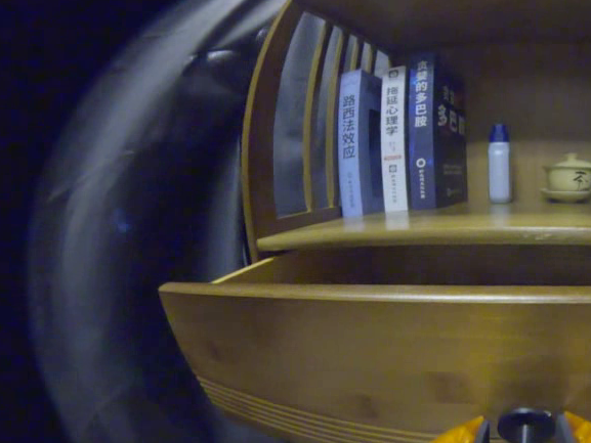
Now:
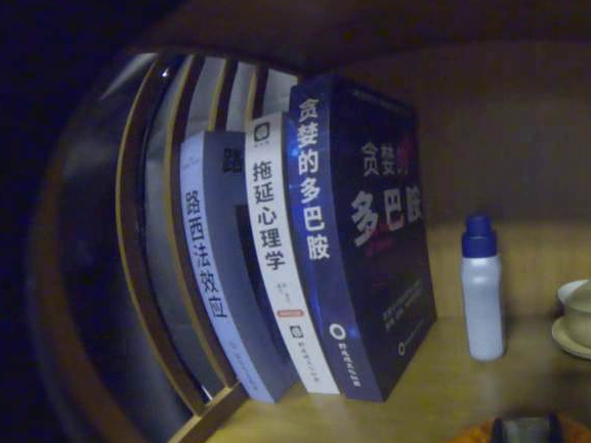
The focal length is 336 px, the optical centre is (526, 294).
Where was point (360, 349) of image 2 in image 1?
[431, 173]
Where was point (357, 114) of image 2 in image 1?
[443, 72]
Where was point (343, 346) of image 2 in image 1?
[422, 171]
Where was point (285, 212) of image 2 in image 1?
[403, 108]
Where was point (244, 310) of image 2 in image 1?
[363, 157]
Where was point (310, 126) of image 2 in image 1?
[423, 72]
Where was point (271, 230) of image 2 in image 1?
[393, 116]
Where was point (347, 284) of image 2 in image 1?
[432, 140]
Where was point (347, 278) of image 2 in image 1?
[433, 138]
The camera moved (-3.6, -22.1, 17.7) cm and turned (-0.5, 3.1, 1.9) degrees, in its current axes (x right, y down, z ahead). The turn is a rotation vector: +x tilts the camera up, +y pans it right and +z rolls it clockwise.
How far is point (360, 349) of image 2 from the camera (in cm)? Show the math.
In image 1: (431, 173)
Lens distortion: too large to triangulate
Depth ≈ 20.7 cm
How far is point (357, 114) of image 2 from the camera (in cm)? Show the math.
In image 1: (443, 72)
Lens distortion: too large to triangulate
Depth ≈ 17.8 cm
